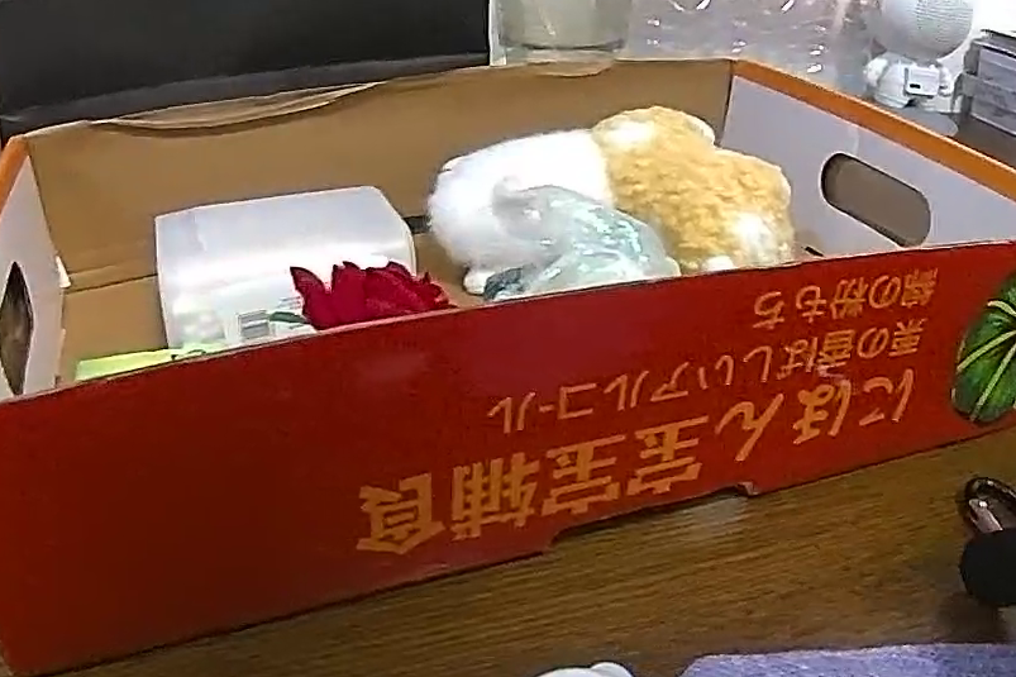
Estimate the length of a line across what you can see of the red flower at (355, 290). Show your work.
Real size ≈ 3.4 cm
Edges: (302, 299), (430, 278)
Size in the image = sqrt((430 - 302)^2 + (299 - 278)^2) = 130 px
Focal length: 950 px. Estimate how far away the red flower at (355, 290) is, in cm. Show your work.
Depth = focal length * real size / size in the image = 950 * 3.4 / 130 = 24.8 cm
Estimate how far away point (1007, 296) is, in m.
0.247
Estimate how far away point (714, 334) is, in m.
0.210
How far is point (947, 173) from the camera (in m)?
0.322
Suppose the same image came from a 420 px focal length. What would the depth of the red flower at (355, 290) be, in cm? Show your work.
Depth = focal length * real size / size in the image = 420 * 3.4 / 130 = 11.0 cm
